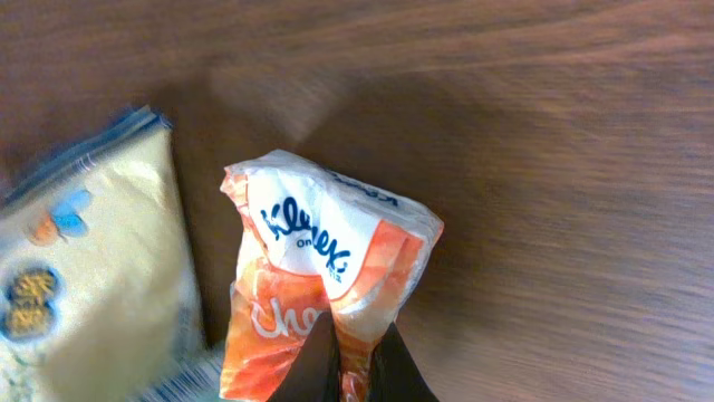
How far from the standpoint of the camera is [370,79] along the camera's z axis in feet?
0.30

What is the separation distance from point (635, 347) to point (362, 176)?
0.07m

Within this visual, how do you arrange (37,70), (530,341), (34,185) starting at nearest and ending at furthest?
(530,341), (34,185), (37,70)

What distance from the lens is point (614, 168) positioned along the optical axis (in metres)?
0.07

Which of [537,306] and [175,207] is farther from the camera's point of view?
[175,207]

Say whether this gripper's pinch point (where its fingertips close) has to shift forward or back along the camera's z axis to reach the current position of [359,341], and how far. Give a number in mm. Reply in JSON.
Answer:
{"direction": "back", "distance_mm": 17}

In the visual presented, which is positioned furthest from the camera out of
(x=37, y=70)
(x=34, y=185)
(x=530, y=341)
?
(x=37, y=70)

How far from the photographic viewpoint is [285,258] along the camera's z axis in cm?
9.0

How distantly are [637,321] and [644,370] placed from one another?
12 mm

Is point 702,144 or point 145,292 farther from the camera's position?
point 145,292

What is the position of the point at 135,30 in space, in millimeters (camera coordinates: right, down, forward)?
(-77, -60, 127)

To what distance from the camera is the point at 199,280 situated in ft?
0.46

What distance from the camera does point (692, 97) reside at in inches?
2.61

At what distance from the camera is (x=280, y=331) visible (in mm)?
92

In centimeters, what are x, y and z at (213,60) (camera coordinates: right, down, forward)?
(-4.4, -4.4, 11.4)

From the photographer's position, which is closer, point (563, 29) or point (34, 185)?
point (563, 29)

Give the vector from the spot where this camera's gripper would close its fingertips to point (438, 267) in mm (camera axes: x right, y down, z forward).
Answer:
(23, -17, 1)

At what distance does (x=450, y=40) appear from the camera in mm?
82

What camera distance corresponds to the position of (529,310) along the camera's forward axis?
3.45 inches

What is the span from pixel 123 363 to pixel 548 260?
0.14 meters

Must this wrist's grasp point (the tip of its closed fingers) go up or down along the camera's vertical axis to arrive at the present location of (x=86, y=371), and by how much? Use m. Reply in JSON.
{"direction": "down", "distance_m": 0.019}

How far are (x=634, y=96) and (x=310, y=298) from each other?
8.1 cm

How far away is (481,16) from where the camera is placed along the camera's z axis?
0.08 m

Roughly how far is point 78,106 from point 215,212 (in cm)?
8.4

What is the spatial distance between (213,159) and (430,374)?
0.10 meters

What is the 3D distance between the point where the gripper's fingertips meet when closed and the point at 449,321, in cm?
2.6

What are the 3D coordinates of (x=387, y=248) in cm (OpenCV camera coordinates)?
(0.7, 1.0, 7.7)
